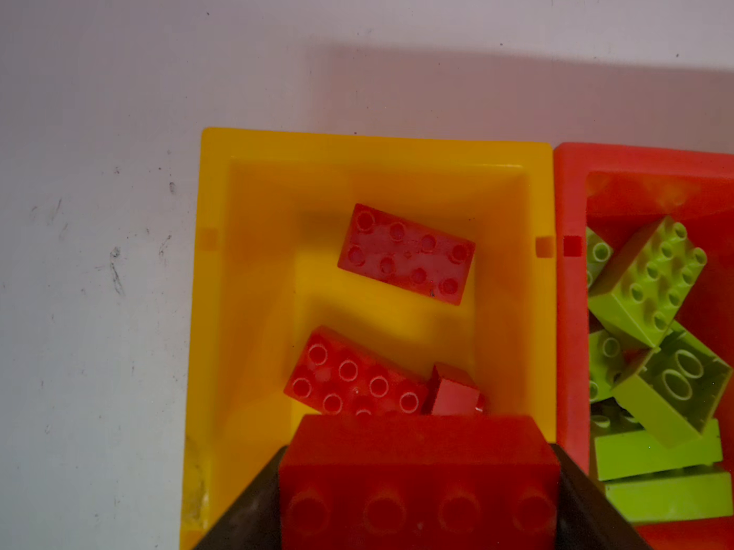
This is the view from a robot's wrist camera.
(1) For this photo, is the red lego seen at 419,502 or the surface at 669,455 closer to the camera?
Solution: The red lego seen at 419,502.
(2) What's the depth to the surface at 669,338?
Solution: 15.3 centimetres.
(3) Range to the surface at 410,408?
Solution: 17.0 centimetres.
